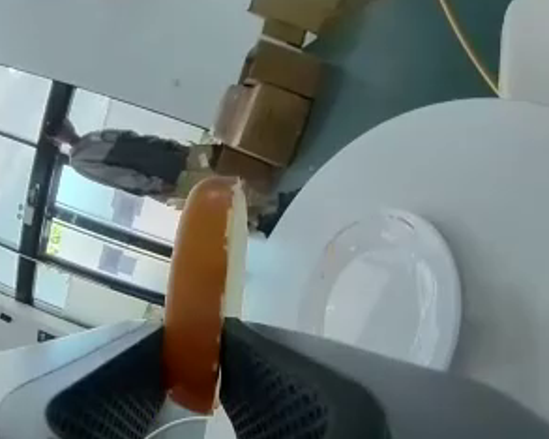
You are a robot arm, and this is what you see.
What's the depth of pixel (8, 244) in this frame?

2.97 m

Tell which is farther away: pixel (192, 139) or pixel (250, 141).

Pixel (192, 139)

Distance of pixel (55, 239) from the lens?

3.16 m

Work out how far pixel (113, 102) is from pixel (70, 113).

0.60 m

